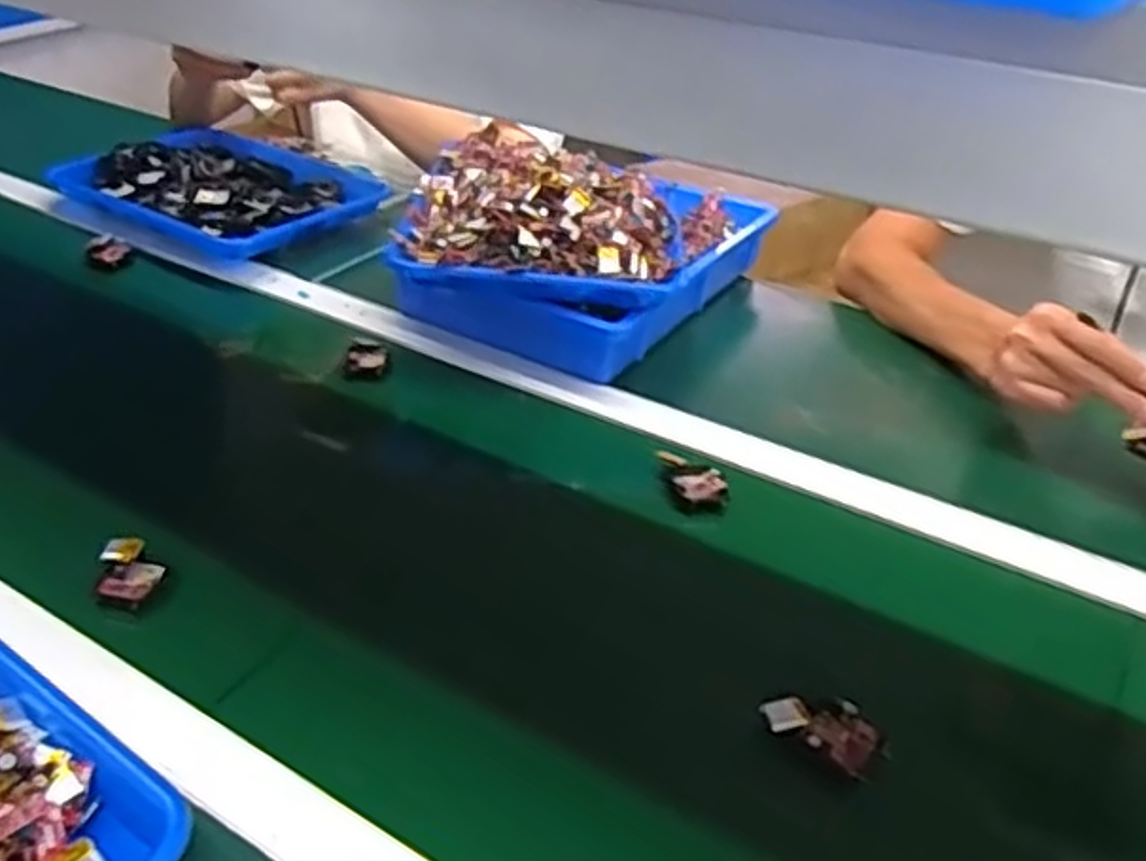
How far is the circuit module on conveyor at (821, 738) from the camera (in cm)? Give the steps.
Edges: (764, 702), (874, 767)
True span ~ 6.9 cm
Span in pixels = sqrt((874 - 764)**2 + (767 - 702)**2) = 128 px
Focal length ~ 1070 px
Depth = focal length * true span / span in pixels = 1070 * 6.9 / 128 = 57.7 cm
